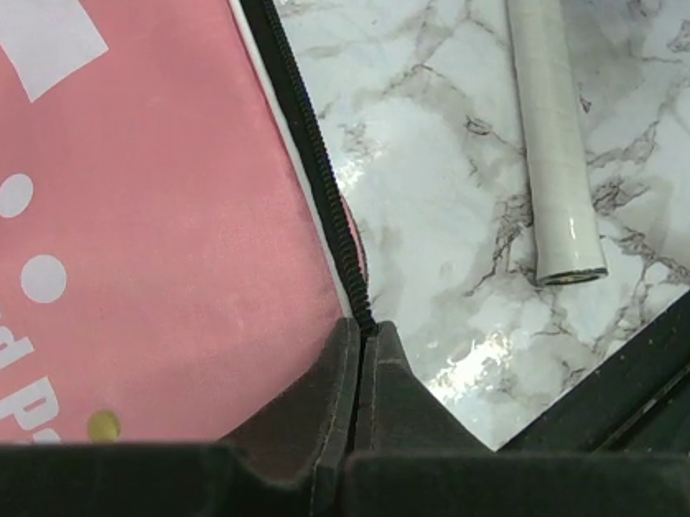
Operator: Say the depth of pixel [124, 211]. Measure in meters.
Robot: 0.18 m from the camera.
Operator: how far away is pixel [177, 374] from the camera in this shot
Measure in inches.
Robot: About 7 in.
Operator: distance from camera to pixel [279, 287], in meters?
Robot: It's 0.16 m away.
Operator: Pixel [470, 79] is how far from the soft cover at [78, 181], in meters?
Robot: approx 0.19 m
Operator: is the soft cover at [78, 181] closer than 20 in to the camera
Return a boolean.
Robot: True
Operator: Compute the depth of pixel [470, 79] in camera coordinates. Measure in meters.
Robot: I'd say 0.30 m.
